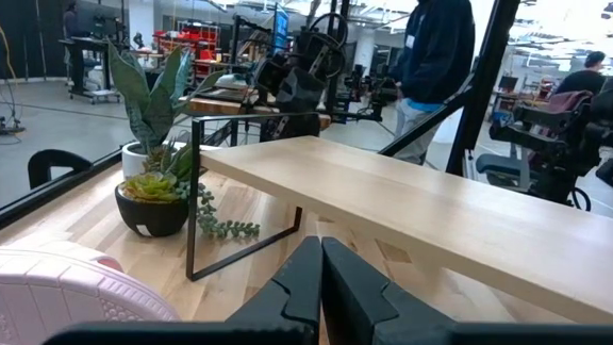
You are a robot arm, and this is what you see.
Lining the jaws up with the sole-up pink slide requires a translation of 194 millimetres left and 87 millimetres down.
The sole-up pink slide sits 233 millimetres from the camera.
